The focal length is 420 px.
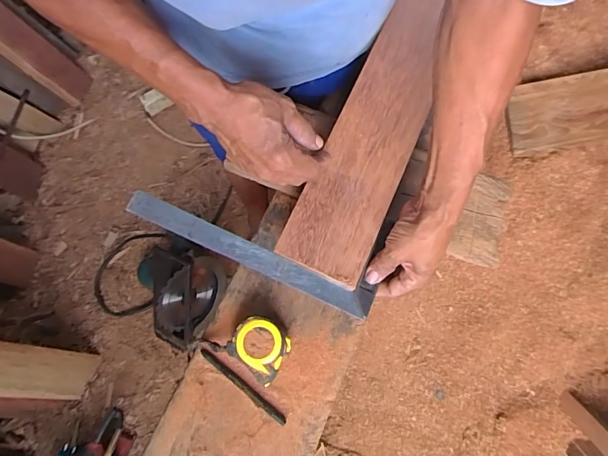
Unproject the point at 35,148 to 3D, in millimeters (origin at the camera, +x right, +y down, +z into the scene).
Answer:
(-807, -239, 1303)

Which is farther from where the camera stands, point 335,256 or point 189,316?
point 189,316

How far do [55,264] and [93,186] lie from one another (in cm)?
24.0

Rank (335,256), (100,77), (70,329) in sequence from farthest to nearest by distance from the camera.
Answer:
(100,77) → (70,329) → (335,256)

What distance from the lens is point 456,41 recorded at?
1.239ft

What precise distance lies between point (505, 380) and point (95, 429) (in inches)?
35.66

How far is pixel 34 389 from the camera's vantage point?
937 millimetres

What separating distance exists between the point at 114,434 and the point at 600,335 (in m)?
0.973

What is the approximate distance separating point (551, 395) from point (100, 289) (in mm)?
1077

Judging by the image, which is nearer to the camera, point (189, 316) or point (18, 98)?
point (189, 316)

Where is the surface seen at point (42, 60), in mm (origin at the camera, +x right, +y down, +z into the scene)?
(-728, -469, 1207)

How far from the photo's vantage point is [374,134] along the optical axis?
21.01 inches

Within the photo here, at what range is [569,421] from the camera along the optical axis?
2.343ft

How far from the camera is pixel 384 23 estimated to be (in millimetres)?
575

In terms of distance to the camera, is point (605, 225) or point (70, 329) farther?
point (70, 329)

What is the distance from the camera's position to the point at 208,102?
0.407 m

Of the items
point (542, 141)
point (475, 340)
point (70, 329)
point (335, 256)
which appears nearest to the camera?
point (335, 256)

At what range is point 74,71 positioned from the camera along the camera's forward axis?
1.304 meters

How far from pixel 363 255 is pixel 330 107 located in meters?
0.285

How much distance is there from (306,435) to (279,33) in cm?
48.3

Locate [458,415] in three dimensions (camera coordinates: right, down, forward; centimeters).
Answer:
(29.3, 35.6, 77.4)

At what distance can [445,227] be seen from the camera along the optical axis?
0.438m

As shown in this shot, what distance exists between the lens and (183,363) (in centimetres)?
104.4
